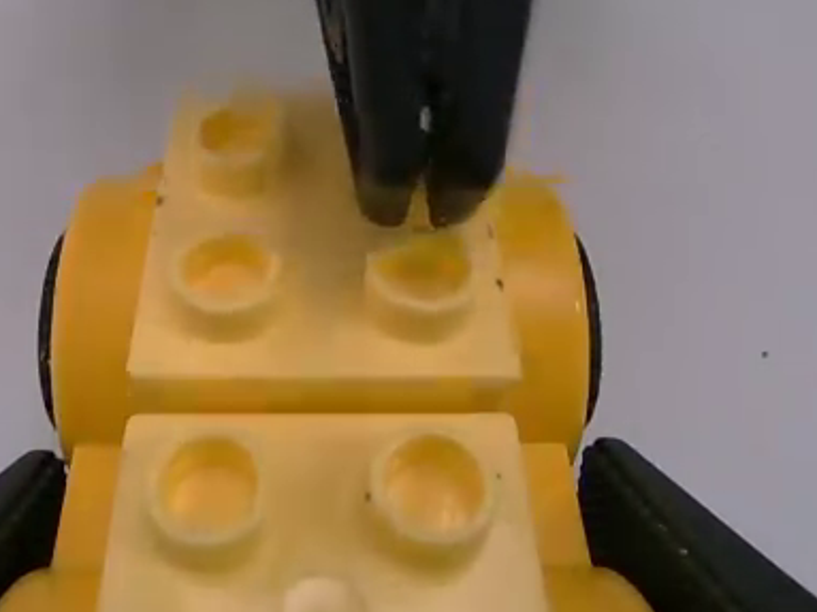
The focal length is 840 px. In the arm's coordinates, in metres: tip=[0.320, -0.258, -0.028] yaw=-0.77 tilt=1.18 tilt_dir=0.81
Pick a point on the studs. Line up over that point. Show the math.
Studs: pixel (225, 280)
Where the gripper would land: (323, 493)
Error right in the image ≈ -0.008 m
Error up in the image ≈ 0.007 m
Image right, in the arm's axes = (cos(yaw), sin(yaw)) = (cos(-0.77), sin(-0.77)) = (0.718, -0.696)
Image up, in the arm's axes = (-sin(yaw), cos(yaw)) = (0.696, 0.718)
Move = error right × image right + error up × image up = -0.008 × (0.718, -0.696) + 0.007 × (0.696, 0.718) = (-0.001, 0.011) m
Goal = tip + move = (0.320, -0.258) + (-0.001, 0.011) = (0.319, -0.247) m
Distance to move = √((-0.001)² + 0.011²) = 0.011 m
Lined up before moving (within 0.02 m)? 0.011 < 0.02, so yes
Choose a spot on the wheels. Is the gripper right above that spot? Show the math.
Wheels: pixel (594, 323)
Where the gripper would land: (323, 493)
Error right in the image ≈ 0.028 m
Error up in the image ≈ 0.011 m
Image right, in the arm's axes = (cos(yaw), sin(yaw)) = (cos(-0.77), sin(-0.77)) = (0.718, -0.696)
Image up, in the arm's axes = (-sin(yaw), cos(yaw)) = (0.696, 0.718)
Move = error right × image right + error up × image up = 0.028 × (0.718, -0.696) + 0.011 × (0.696, 0.718) = (0.028, -0.012) m
Goal = tip + move = (0.320, -0.258) + (0.028, -0.012) = (0.348, -0.270) m
Distance to move = √(0.028² + (-0.012)²) = 0.030 m
Lined up (within 0.02 m)? 0.030 ≥ 0.02, so no
